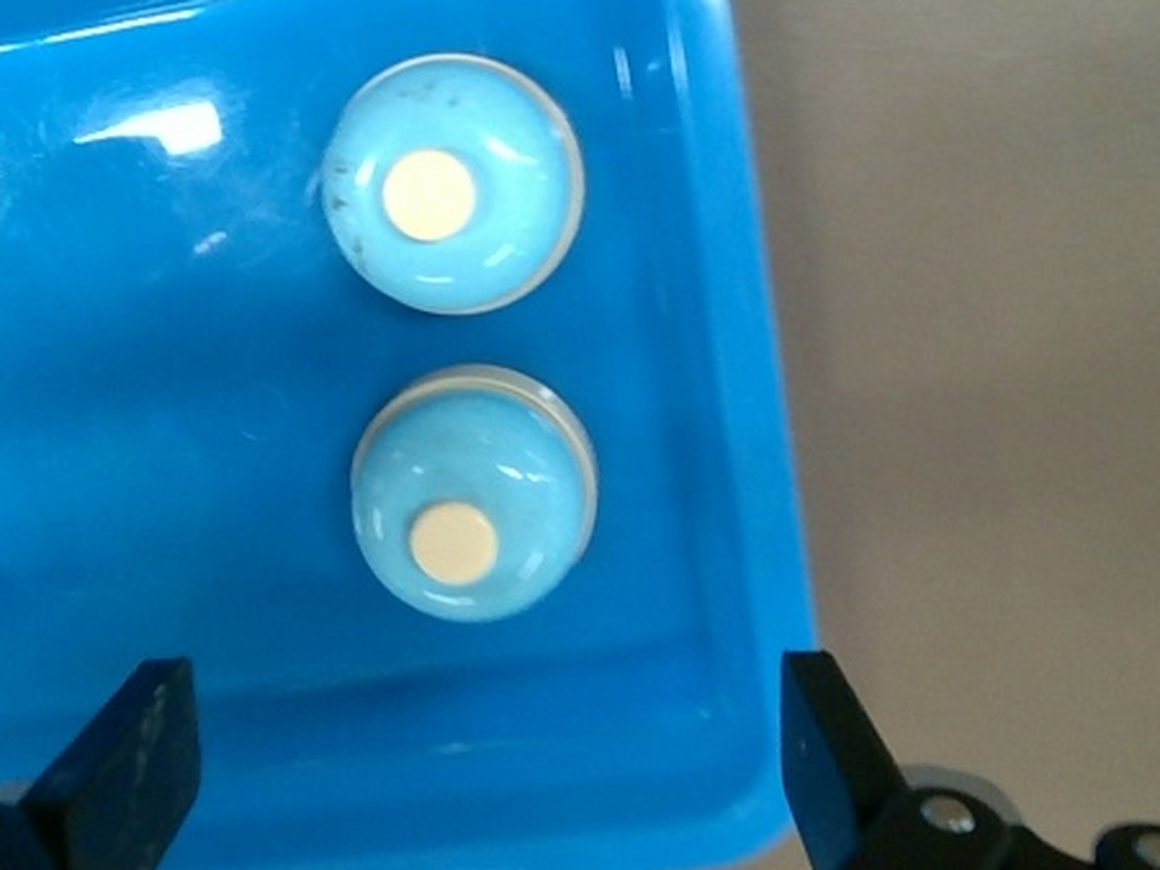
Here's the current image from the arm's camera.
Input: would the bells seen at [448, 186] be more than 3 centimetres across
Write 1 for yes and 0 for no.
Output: 1
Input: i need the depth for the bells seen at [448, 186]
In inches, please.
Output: Somewhere near 9 inches.
